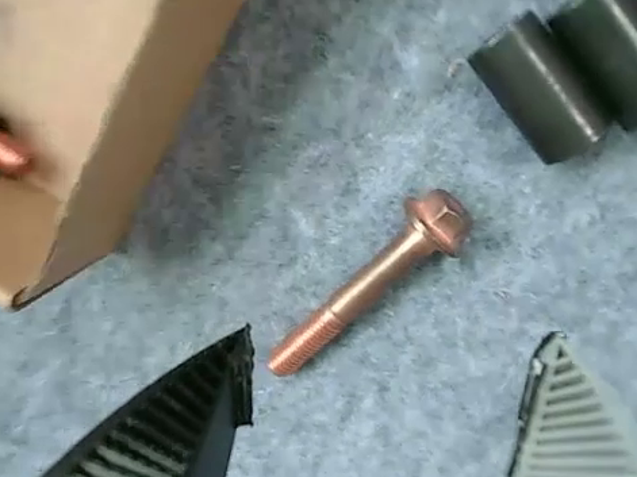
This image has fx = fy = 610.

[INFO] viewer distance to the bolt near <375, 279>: 172mm.
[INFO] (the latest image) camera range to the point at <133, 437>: 95mm.
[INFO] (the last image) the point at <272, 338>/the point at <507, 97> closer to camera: The point at <507, 97>.
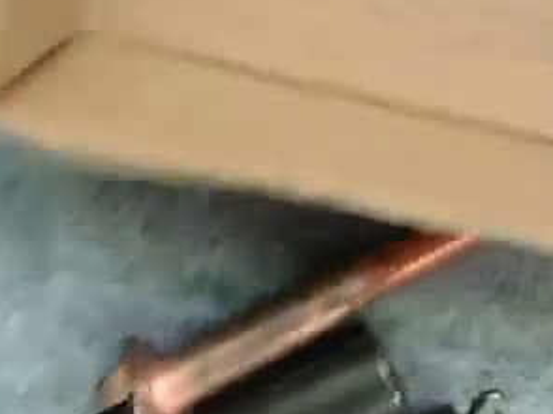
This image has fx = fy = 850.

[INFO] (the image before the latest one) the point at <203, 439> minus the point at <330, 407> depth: -98mm.
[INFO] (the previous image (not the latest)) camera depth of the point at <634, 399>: 180mm.
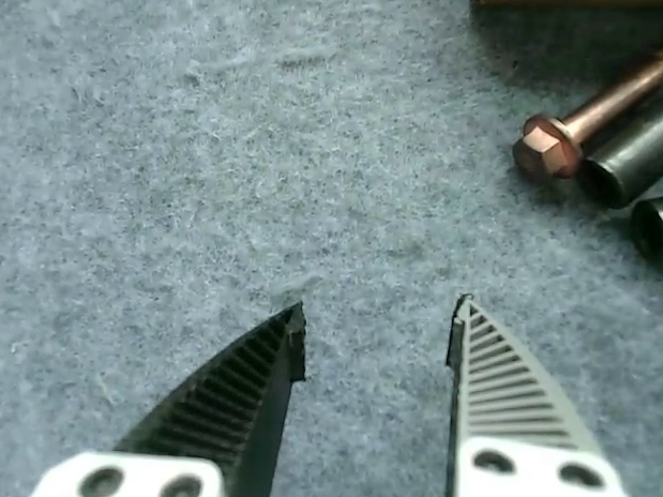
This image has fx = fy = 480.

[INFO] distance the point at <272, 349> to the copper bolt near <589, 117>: 108mm.
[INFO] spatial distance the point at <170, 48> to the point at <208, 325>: 99mm.
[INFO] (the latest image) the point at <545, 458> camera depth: 76mm.
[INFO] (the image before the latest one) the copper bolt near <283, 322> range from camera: 142mm.
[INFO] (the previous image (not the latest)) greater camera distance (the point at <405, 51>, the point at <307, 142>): The point at <405, 51>.
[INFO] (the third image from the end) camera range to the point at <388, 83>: 166mm.
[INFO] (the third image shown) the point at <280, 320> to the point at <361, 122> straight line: 72mm.
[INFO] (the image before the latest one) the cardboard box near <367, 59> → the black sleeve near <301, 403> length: 56mm.
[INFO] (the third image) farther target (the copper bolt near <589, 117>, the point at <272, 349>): The copper bolt near <589, 117>.
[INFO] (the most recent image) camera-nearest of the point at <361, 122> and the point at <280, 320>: The point at <280, 320>.
